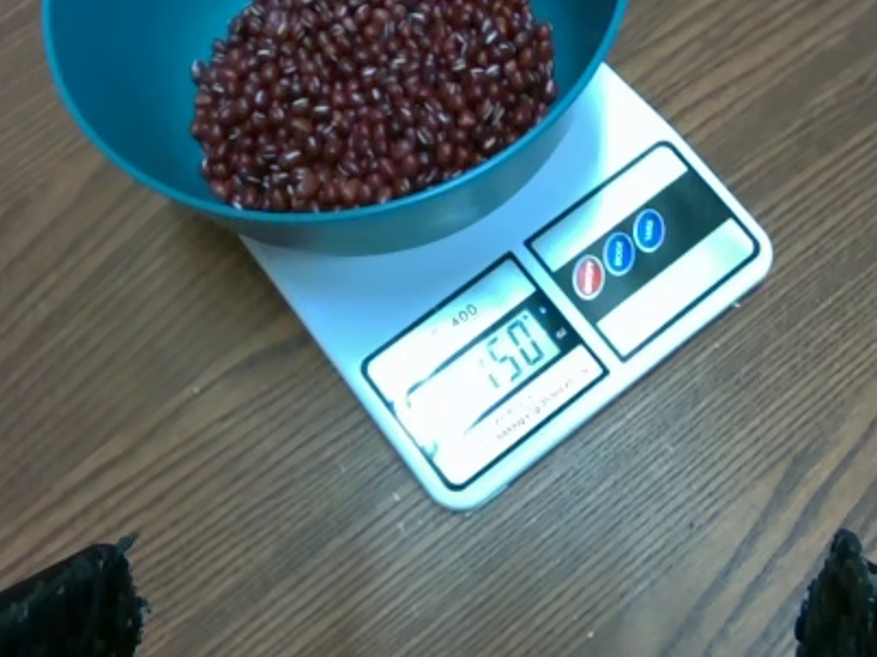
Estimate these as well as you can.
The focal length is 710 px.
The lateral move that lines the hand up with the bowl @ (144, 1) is 4.4 in to the left.
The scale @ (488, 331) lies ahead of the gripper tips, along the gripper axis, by 6.0 in.
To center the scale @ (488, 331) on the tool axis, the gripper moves 0.1 in to the right and 1.4 in down.
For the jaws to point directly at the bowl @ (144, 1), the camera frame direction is up.
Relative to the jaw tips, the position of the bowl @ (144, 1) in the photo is higher.
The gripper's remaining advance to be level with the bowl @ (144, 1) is 7.4 in.
